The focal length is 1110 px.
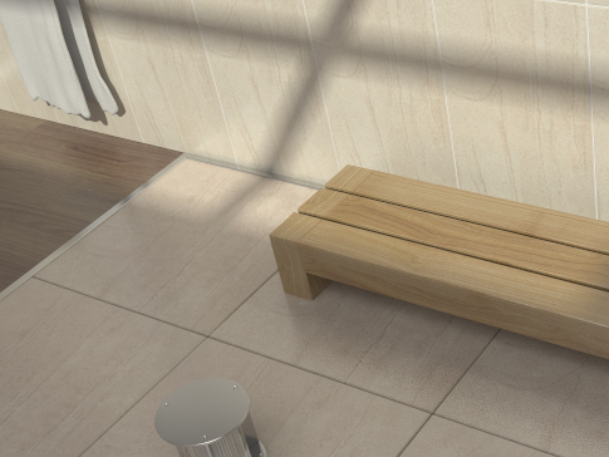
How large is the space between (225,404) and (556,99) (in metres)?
0.79

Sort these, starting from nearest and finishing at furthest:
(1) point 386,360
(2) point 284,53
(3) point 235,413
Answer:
(3) point 235,413 → (1) point 386,360 → (2) point 284,53

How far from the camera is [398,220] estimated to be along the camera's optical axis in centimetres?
205

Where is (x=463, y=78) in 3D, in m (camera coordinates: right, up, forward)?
(0.29, 0.28, 2.06)

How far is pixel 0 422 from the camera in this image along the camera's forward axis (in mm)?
2025

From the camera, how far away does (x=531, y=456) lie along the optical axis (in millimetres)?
1693

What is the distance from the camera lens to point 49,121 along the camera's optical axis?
9.82 ft

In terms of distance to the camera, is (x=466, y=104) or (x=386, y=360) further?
(x=466, y=104)

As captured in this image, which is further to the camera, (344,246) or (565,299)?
(344,246)

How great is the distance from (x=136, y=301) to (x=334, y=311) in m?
0.42

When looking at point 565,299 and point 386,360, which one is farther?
point 386,360

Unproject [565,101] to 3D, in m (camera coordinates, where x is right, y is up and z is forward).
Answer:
(0.46, 0.22, 1.94)

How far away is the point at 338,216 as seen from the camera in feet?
6.90

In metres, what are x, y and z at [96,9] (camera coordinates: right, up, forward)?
(-0.47, 0.49, 2.61)

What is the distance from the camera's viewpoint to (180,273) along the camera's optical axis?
2.30 metres

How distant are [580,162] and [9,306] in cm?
118

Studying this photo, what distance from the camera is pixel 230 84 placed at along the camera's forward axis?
2471 millimetres

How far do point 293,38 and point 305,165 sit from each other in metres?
0.31

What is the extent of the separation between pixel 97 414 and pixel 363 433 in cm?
49

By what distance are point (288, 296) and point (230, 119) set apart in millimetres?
549

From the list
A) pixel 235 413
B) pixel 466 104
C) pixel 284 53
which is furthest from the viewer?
pixel 284 53

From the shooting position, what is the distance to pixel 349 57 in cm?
220

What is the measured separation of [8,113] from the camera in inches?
121
